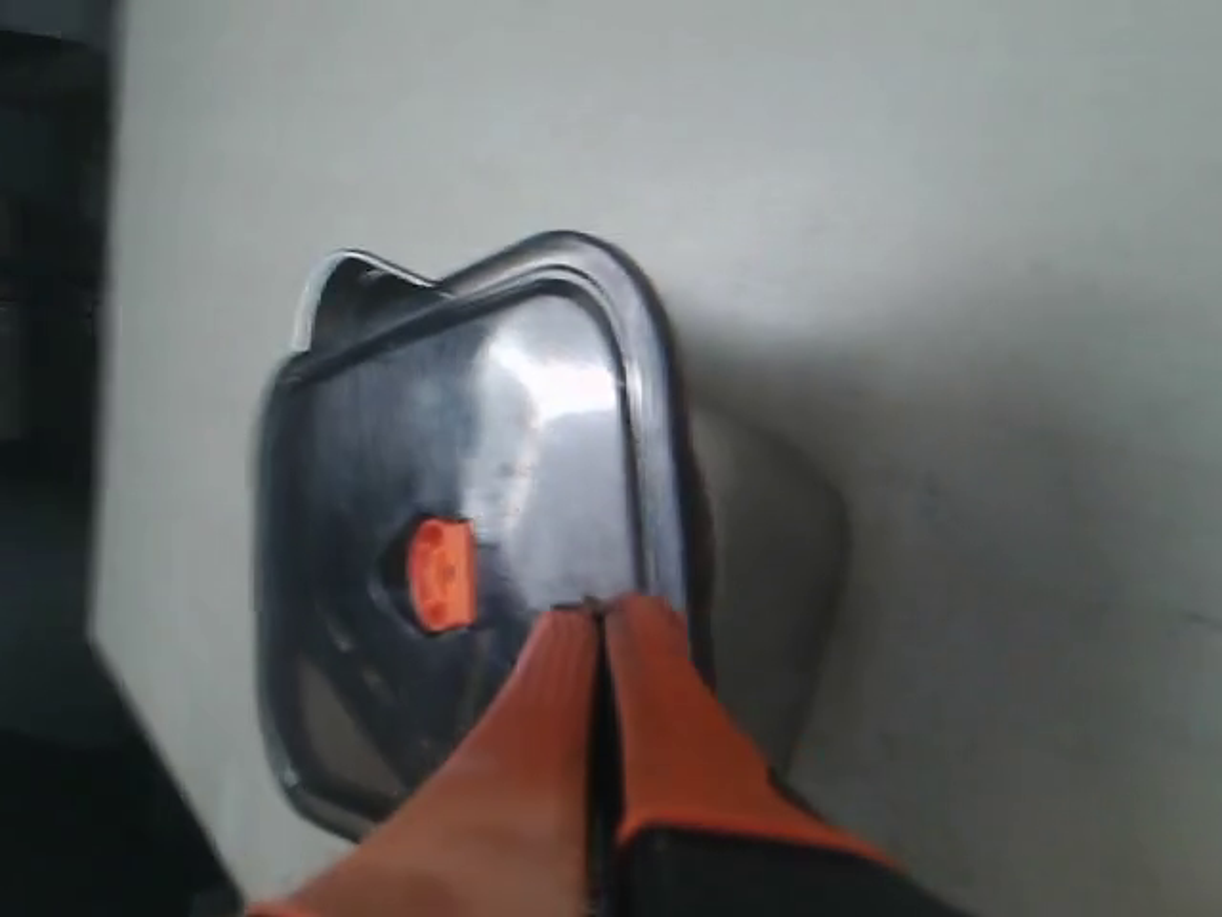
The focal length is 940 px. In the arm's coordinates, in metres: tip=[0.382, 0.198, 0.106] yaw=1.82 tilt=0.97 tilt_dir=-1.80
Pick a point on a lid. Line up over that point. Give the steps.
Lid: pixel (476, 537)
Going straight down, the gripper lands at: (1063, 595)
Gap right in the image ≈ -0.119 m
Gap up in the image ≈ 0.004 m
Image right, in the arm's axes = (cos(yaw), sin(yaw)) = (cos(1.82), sin(1.82)) = (-0.247, 0.969)
Image up, in the arm's axes = (-sin(yaw), cos(yaw)) = (-0.969, -0.247)
Move = gap right * image right + gap up * image up = -0.119 * (-0.247, 0.969) + 0.004 * (-0.969, -0.247) = (0.026, -0.116) m
Goal = tip + move = (0.382, 0.198) + (0.026, -0.116) = (0.408, 0.082) m
Distance to move = sqrt(0.026^2 + (-0.116)^2) = 0.119 m
Lined up before moving (within 0.02 m)? 0.119 >= 0.02, so no
